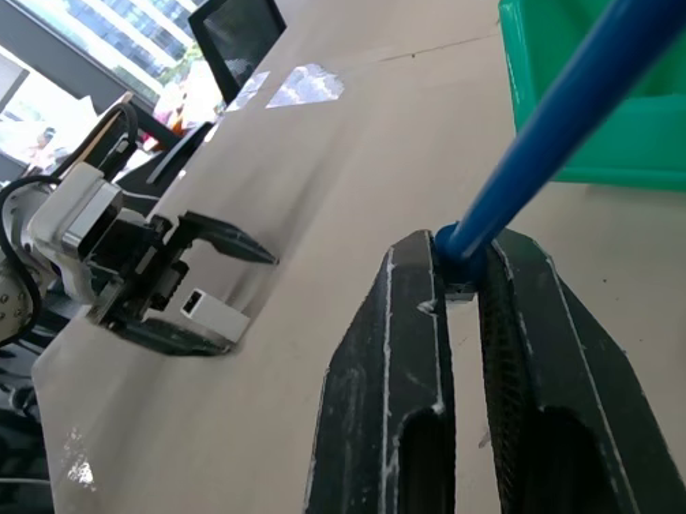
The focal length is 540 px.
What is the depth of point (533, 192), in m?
0.066
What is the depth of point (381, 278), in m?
0.075
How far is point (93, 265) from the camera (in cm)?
29.9
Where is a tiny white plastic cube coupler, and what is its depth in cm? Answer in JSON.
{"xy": [202, 308], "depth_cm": 29.6}
